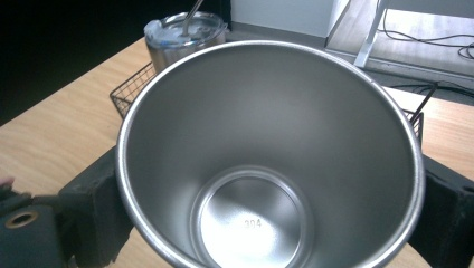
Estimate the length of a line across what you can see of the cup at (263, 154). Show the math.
Actual size ≈ 8.2 cm
Opposite edges: (116, 154), (420, 154)
Size in the image = 420 - 116 = 304 px
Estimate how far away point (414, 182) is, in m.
0.064
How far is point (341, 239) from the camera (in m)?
0.083
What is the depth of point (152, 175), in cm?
8.0
